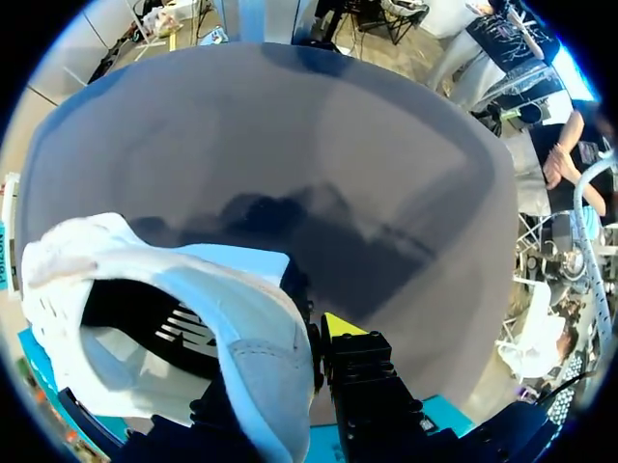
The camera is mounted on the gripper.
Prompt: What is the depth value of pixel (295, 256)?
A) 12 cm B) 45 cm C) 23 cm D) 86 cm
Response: C

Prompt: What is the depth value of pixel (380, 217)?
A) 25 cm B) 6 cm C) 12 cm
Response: A

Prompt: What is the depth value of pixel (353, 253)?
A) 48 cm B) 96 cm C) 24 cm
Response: C

